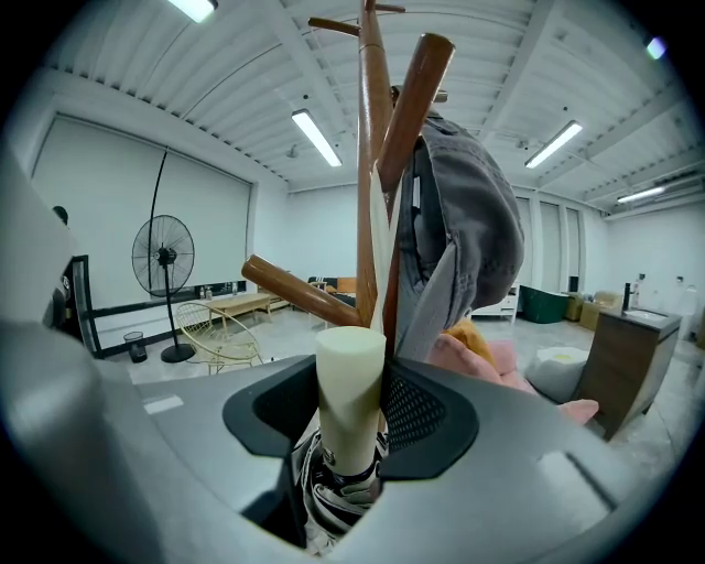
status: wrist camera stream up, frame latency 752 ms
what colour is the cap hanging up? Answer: Dark grey
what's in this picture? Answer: A wide-angle view of a bright white room, with a wooden stand holding a cap right in front of the camera.
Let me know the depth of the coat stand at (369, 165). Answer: Looks like 10.5 centimetres.
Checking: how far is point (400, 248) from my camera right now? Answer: I'd say 10.3 centimetres.
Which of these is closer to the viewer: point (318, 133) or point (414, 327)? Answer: Point (414, 327).
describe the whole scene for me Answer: A fisheye view shows a large white room with strip lights on a ribbed ceiling. A wooden stand with angled pegs is close to the camera, with a cap hung on it and a pale cylinder in front of it. Behind it are a standing fan and a wire-frame chair on the left, and soft pink and white seating and a cabinet with a sink on the right.
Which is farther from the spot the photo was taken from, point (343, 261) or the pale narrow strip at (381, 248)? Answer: Point (343, 261), by depth.
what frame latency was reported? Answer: 752 ms
